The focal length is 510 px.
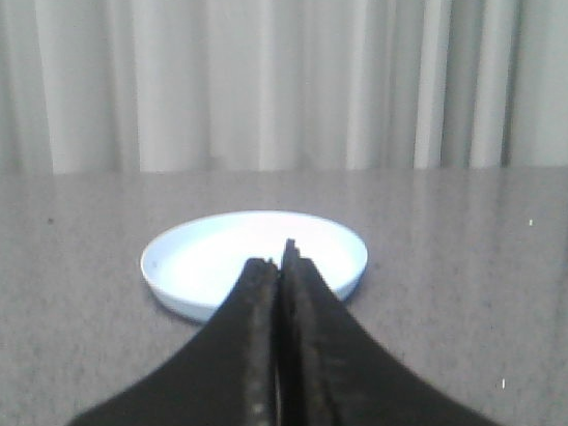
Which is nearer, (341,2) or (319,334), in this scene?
(319,334)

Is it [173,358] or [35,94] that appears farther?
[35,94]

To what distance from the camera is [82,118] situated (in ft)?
2.441

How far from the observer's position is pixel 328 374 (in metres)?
0.071

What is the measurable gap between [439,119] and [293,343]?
28.08 inches

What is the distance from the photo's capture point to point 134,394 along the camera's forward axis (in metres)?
0.064

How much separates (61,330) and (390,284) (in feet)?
0.797

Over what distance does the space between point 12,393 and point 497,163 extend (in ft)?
2.295

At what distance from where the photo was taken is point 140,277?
43.0 centimetres

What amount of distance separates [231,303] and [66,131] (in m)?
0.731

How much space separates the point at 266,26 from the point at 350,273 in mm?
423

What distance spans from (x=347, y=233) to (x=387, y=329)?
4.73 inches

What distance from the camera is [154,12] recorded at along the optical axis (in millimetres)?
685

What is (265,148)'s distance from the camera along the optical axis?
29.72 inches

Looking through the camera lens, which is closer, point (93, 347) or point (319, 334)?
point (319, 334)

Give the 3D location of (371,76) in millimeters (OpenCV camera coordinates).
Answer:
(125, -196, 717)

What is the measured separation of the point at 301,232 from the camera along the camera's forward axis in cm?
49.1

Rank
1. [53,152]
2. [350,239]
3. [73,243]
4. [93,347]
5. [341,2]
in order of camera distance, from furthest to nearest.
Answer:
[53,152] → [341,2] → [73,243] → [350,239] → [93,347]

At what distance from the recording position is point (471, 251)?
0.468m

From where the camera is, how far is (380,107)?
0.743m

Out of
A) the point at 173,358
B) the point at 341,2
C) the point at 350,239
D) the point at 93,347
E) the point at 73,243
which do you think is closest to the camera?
the point at 173,358

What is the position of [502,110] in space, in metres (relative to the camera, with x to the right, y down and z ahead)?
(0.322, -0.152, 0.748)

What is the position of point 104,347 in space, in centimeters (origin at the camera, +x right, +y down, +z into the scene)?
(-11.5, 8.5, 33.2)
